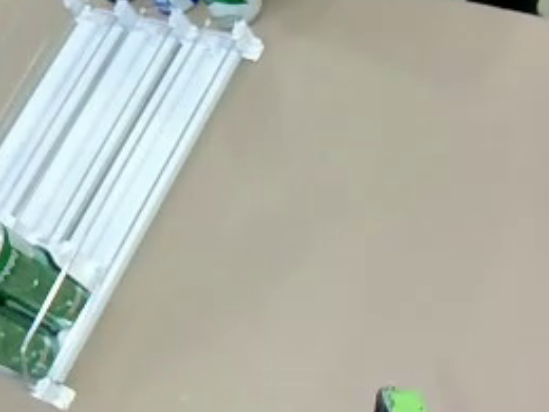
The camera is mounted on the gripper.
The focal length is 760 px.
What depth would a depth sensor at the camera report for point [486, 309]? About 55.2 centimetres
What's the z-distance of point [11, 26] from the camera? About 86.1 centimetres
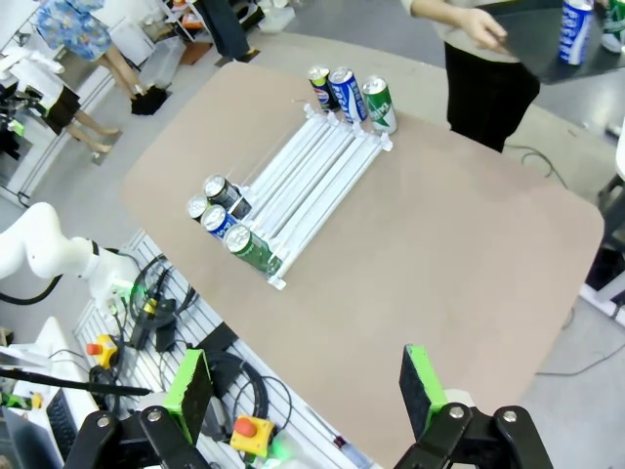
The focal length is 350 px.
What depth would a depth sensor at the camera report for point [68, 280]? About 245.1 centimetres
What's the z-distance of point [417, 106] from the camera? About 184.3 centimetres
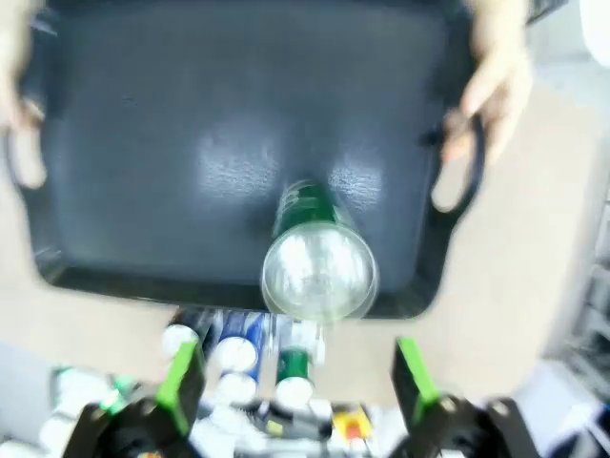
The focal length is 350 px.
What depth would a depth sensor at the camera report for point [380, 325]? About 55.1 centimetres
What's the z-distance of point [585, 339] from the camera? About 153.8 centimetres
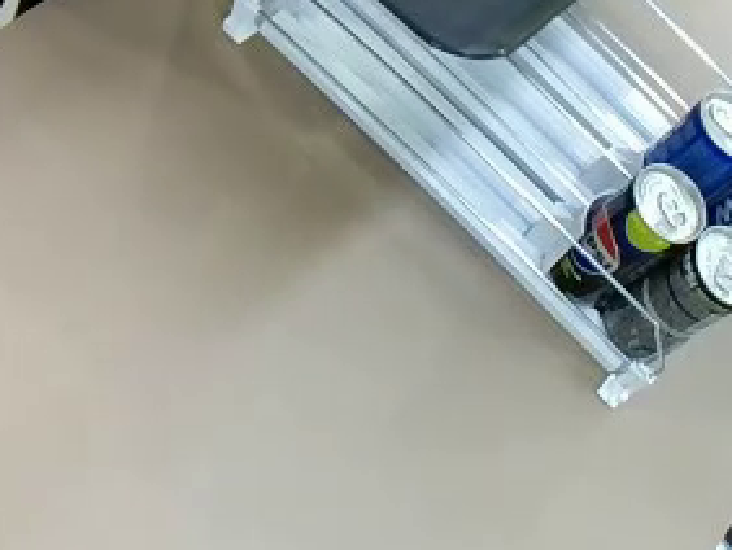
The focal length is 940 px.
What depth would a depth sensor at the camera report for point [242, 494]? About 52.4 centimetres
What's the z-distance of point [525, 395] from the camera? About 60.6 centimetres
